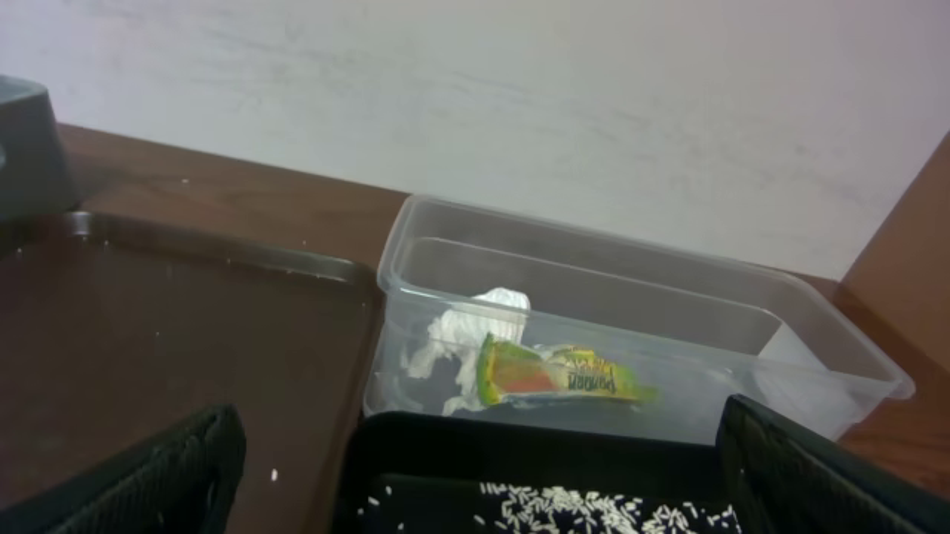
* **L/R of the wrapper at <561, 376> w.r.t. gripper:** Right.
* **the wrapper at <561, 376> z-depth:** 277mm.
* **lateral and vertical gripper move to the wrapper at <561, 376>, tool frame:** Right: 51mm / down: 102mm.
